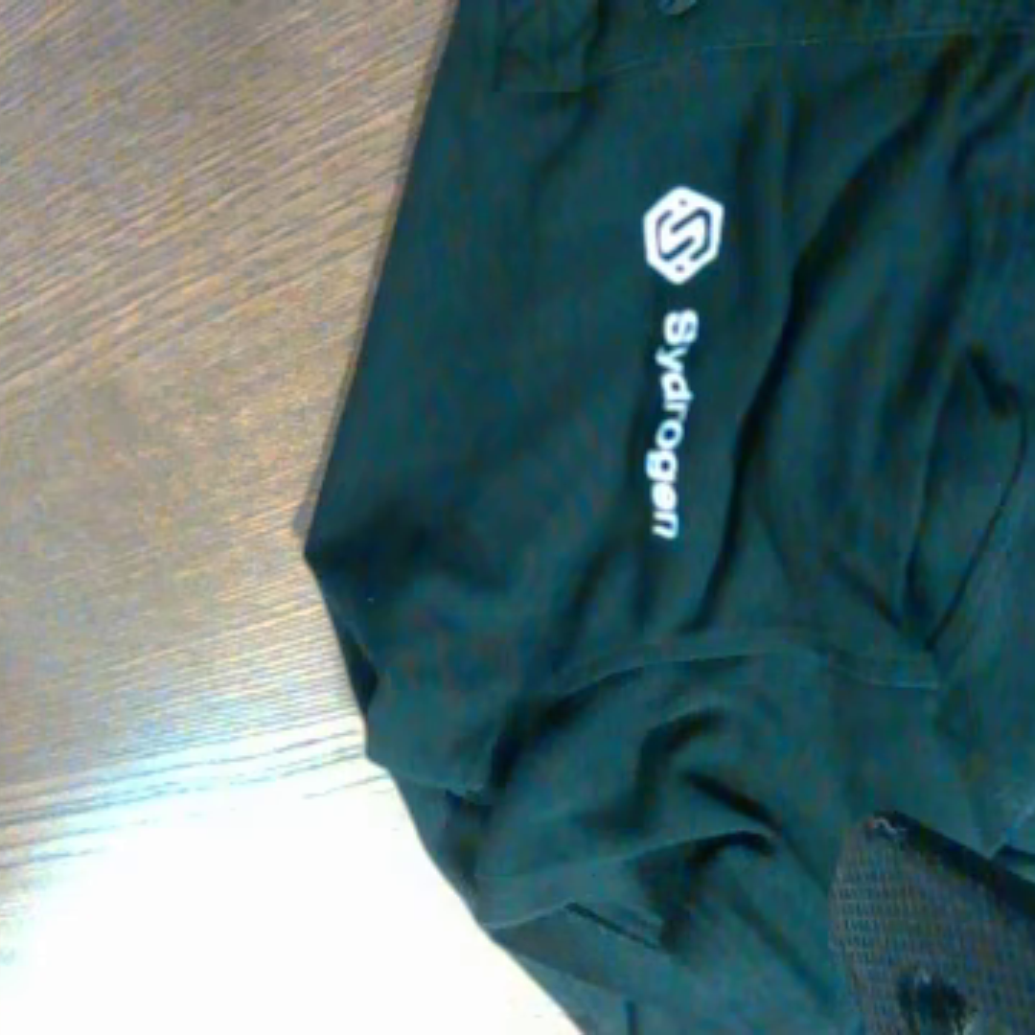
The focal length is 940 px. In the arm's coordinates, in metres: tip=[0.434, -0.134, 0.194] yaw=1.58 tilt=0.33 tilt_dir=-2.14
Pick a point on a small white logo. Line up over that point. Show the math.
Small white logo: at (685, 217)
Spot straight below the gripper: (592, 478)
Gap right in the image ≈ 0.022 m
Gap up in the image ≈ 0.073 m
Image right, in the arm's axes = (cos(yaw), sin(yaw)) = (cos(1.58), sin(1.58)) = (-0.009, 1.000)
Image up, in the arm's axes = (-sin(yaw), cos(yaw)) = (-1.000, -0.009)
Move = gap right × image right + gap up × image up = 0.022 × (-0.009, 1.000) + 0.073 × (-1.000, -0.009) = (-0.073, 0.021) m
Goal = tip + move = (0.434, -0.134) + (-0.073, 0.021) = (0.361, -0.113) m
Distance to move = √((-0.073)² + 0.021²) = 0.076 m
Lined up before the move (within 0.02 m)? 0.076 ≥ 0.02, so no
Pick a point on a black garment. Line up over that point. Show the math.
Black garment: at (769, 493)
Spot straight below the gripper: (592, 478)
Gap right in the image ≈ 0.047 m
Gap up in the image ≈ 0.004 m
Image right, in the arm's axes = (cos(yaw), sin(yaw)) = (cos(1.58), sin(1.58)) = (-0.009, 1.000)
Image up, in the arm's axes = (-sin(yaw), cos(yaw)) = (-1.000, -0.009)
Move = gap right × image right + gap up × image up = 0.047 × (-0.009, 1.000) + 0.004 × (-1.000, -0.009) = (-0.004, 0.047) m
Goal = tip + move = (0.434, -0.134) + (-0.004, 0.047) = (0.430, -0.087) m
Distance to move = √((-0.004)² + 0.047²) = 0.047 m
Lined up before the move (within 0.02 m)? 0.047 ≥ 0.02, so no
